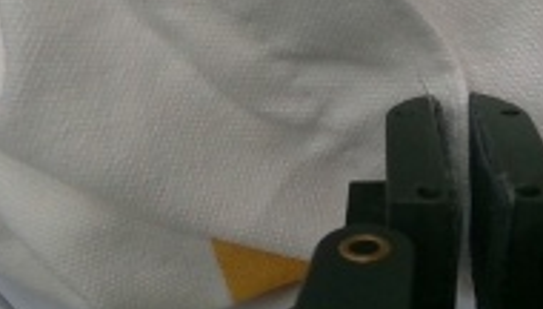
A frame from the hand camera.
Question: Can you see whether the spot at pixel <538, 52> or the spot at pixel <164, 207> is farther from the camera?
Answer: The spot at pixel <164, 207>

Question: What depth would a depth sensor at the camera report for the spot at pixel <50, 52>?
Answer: 4 inches

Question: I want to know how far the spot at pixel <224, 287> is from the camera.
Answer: 4 inches

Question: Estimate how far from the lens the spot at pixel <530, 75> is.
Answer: 3 inches

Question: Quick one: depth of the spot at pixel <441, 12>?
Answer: 4 inches

